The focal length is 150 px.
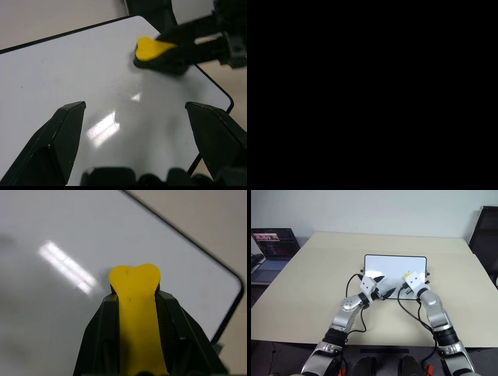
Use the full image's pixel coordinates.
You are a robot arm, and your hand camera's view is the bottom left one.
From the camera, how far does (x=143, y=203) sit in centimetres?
14.7

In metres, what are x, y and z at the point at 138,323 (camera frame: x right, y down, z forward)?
(0.010, 0.024, 0.090)

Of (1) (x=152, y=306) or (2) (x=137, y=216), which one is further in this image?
(2) (x=137, y=216)

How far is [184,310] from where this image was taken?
75mm

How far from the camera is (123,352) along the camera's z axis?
86 millimetres

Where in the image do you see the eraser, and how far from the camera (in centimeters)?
[135,287], 9.8 centimeters

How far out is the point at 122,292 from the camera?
97mm

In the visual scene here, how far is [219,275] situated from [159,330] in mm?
88

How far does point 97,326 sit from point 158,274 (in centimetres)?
5.5

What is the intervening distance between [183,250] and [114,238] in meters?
0.06

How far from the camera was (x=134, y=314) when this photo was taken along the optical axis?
0.09 m

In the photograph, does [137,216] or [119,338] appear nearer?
[119,338]

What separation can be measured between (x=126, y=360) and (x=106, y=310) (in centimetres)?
3.2

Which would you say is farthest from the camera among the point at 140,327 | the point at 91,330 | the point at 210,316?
the point at 210,316

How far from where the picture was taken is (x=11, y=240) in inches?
4.96

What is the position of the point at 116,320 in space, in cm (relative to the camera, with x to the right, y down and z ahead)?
(-0.2, 1.8, 7.4)

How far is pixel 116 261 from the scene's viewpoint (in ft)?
0.43

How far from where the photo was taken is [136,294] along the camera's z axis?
0.10 m
